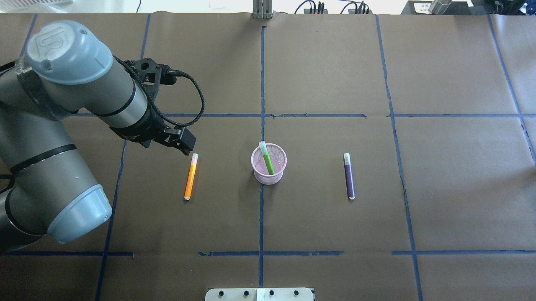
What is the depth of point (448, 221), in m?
0.790
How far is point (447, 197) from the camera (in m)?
0.816
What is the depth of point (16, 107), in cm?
33.7
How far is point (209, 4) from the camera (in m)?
1.186
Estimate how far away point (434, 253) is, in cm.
76.2
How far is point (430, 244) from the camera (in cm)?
76.7
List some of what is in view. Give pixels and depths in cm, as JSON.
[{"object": "green highlighter pen", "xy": [262, 145], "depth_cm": 75.2}, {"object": "orange highlighter pen", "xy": [194, 159], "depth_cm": 84.1}, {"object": "purple highlighter pen", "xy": [349, 179], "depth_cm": 81.8}, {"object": "white red plastic basket", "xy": [6, 6], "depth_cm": 114.1}, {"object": "steel cup", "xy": [437, 7], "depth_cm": 107.2}, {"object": "aluminium frame post", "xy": [262, 9], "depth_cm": 99.2}]
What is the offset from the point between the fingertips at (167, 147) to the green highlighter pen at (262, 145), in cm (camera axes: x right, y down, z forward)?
20.0, -0.6, 12.7
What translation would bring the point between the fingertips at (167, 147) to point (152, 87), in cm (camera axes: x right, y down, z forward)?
2.6, -9.6, -14.7
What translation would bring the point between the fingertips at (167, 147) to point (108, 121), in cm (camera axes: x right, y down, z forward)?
-2.1, -3.6, -19.2
